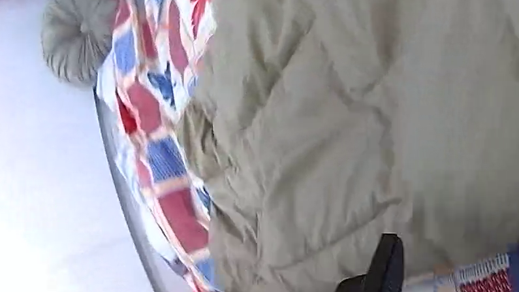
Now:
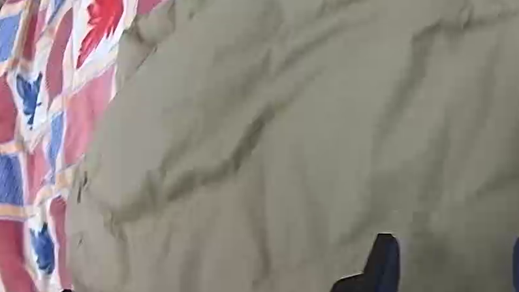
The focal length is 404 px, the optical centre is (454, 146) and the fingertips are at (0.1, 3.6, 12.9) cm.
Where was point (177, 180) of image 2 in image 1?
[269, 72]
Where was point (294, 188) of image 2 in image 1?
[339, 31]
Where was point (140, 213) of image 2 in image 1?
[252, 117]
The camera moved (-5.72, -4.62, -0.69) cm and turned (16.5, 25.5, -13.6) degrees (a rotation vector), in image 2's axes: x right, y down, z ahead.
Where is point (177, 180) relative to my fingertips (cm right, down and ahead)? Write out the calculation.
Match in image 1: (269, 72)
Lens distortion: too large to triangulate
Estimated depth ≈ 18.4 cm
Right of the camera ≈ -15.3 cm
Down from the camera ≈ 1.9 cm
From the fingertips = (right, down, depth) − fingertips = (-15.3, 1.9, 18.4) − (0.1, 3.6, 12.9) = (-15.4, -1.7, 5.5) cm
Would closing now pinch that exact spot? no
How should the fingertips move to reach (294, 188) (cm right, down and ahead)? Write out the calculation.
Match in image 1: (339, 31)
Lens distortion: small
With the camera's turn undone = (339, 31) rotated by (-16.5, -25.5, 13.6) degrees = (140, 86)
Shift in x = 140 − 294 = -154 px
Pixels from centre = 140 − 454 = -314 px
Depth = (focal length × move right − pixels from centre × move ahead) / shift = (404 × (-5.72) − (-314) × (-0.69)) / (-154) = (-2310.88 − 216.66) / (-154) = -2527.54 / (-154) = 16.4 cm
Right of the camera ≈ -6.9 cm
Down from the camera ≈ 1.8 cm
From the fingertips = (right, down, depth) − fingertips = (-6.9, 1.8, 16.4) − (0.1, 3.6, 12.9) = (-7.0, -1.8, 3.5) cm
Would closing now pinch that exact spot? no
